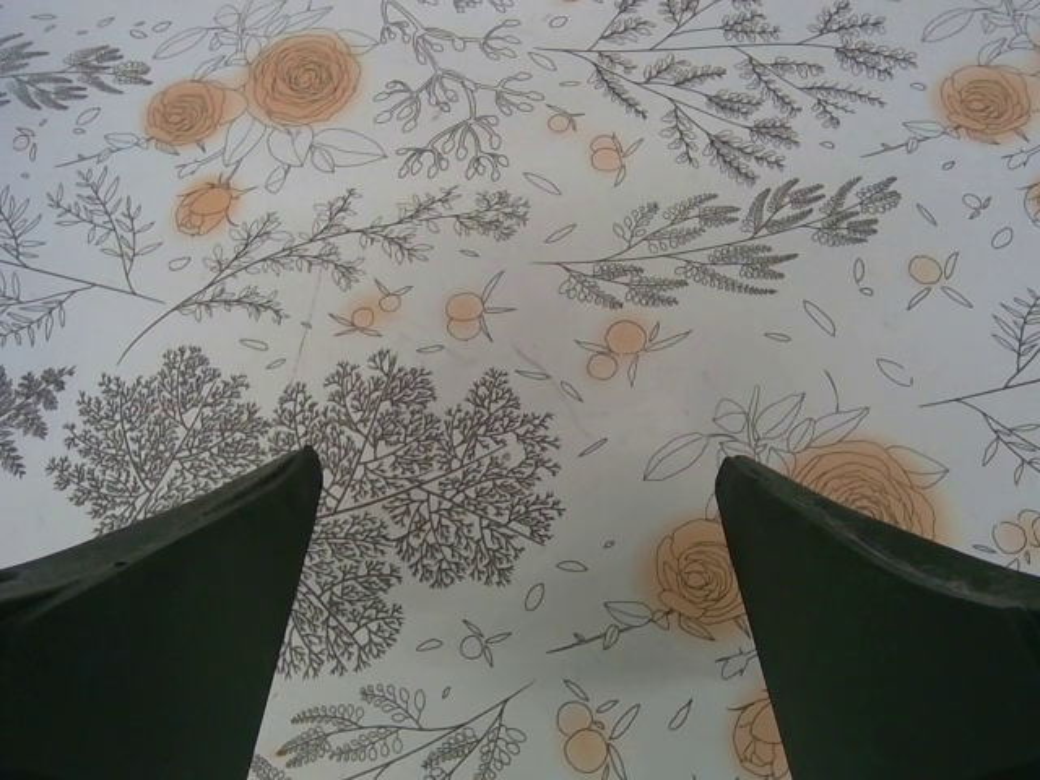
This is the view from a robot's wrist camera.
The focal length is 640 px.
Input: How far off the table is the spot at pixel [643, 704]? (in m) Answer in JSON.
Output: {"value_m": 0.000}
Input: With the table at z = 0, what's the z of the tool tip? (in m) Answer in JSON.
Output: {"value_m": 0.024}
